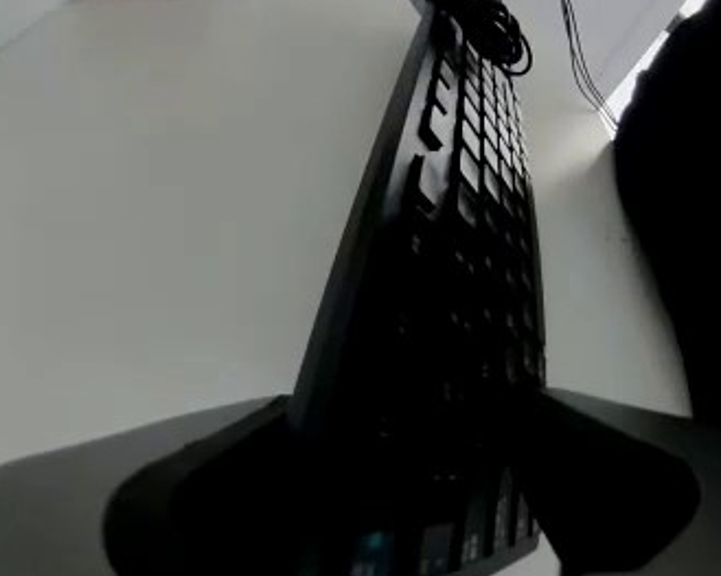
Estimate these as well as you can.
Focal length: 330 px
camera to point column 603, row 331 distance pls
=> 17.1 cm.
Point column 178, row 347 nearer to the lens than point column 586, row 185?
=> Yes.
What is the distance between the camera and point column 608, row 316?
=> 17.6 cm.
